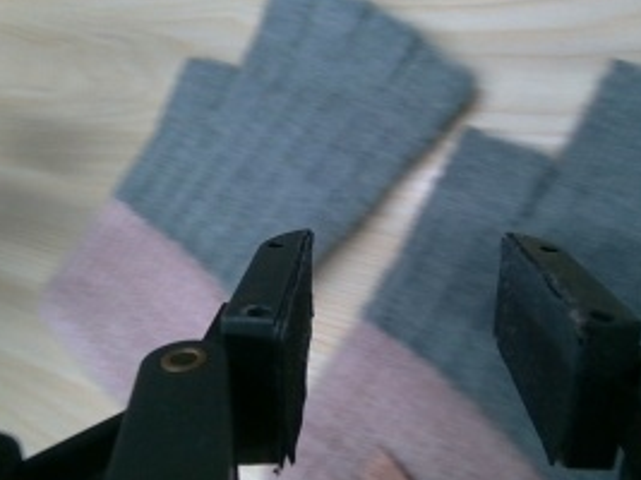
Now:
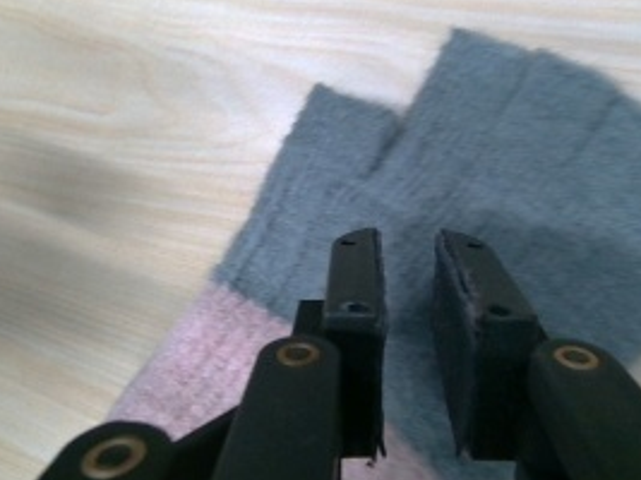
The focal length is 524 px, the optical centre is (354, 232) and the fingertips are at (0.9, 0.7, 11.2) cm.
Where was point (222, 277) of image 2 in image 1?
[123, 197]
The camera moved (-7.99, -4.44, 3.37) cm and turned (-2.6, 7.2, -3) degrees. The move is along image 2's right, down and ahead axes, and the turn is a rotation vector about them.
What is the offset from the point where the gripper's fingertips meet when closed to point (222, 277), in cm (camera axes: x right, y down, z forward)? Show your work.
Same point in image 1: (123, 197)
Lens distortion: small
Corrected for the turn = (123, 197) rotated by (2.6, -7.2, 3) degrees = (41, 155)
Shift in x = 41 - 222 = -181 px
Pixels from centre = 41 - 354 = -313 px
Depth = (focal length * move right - pixels from centre * move ahead) / shift = (524 * (-7.99) - (-313) * 3.37) / (-181) = (-4186.76 - (-1054.81)) / (-181) = -3131.95 / (-181) = 17.3 cm
Right of the camera = (x - centre x) * depth / focal length = (222 - 354) * 17.3 / 524 = -4.4 cm
Down from the camera = (y - centre y) * depth / focal length = (277 - 232) * 17.3 / 524 = 1.5 cm
From the fingertips = (right, down, depth) - fingertips = (-4.4, 1.5, 17.3) - (0.9, 0.7, 11.2) = (-5.3, 0.8, 6.1) cm
Would the fingertips close on that exact spot? no
